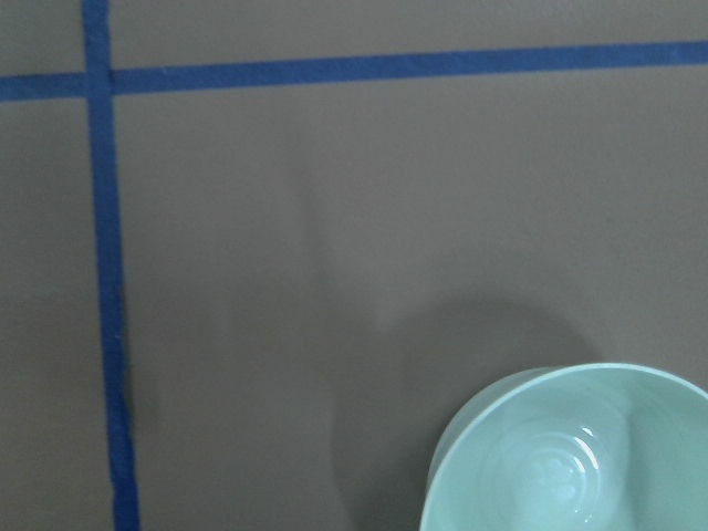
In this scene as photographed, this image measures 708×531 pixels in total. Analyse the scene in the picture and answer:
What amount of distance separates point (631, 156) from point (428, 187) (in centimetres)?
8.4

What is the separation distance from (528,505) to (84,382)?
0.184 metres

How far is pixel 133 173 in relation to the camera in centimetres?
20.2

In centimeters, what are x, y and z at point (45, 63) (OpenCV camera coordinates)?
(-12.0, -8.0, 19.9)

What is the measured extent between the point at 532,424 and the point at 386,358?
0.209 ft

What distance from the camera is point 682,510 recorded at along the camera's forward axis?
19.3 centimetres

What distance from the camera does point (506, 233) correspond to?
0.208 meters

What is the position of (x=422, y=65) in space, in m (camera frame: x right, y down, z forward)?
(0.027, -0.081, 0.205)

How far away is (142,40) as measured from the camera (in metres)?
0.200

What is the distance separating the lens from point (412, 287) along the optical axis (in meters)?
0.207

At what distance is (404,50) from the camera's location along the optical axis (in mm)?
205

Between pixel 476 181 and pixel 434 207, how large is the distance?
20 millimetres

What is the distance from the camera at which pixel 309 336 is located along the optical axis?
20.6cm

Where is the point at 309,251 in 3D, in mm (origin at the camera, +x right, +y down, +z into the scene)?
(-18, -7, 205)

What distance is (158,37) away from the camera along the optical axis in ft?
0.658

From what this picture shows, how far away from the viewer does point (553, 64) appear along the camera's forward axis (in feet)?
0.680

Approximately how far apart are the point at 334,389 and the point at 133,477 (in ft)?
0.286

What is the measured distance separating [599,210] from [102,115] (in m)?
0.201
